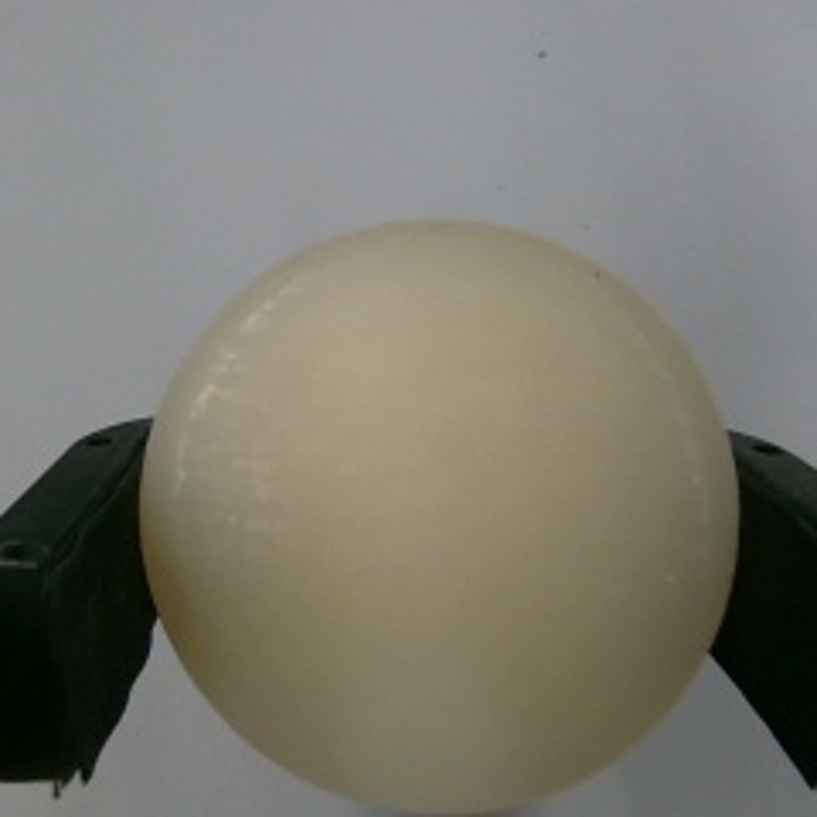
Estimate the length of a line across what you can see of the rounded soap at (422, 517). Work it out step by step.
Real size ≈ 6.2 cm
Opposite edges: (141, 517), (733, 517)
Size in the image = 733 - 141 = 592 px
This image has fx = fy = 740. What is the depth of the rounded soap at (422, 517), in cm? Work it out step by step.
Depth = focal length · real size / size in the image = 740 · 6.2 / 592 = 7.8 cm
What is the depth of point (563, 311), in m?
0.074
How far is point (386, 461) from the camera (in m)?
0.072
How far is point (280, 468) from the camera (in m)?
0.073
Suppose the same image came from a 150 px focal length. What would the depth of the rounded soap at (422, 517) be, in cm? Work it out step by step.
Depth = focal length · real size / size in the image = 150 · 6.2 / 592 = 1.6 cm
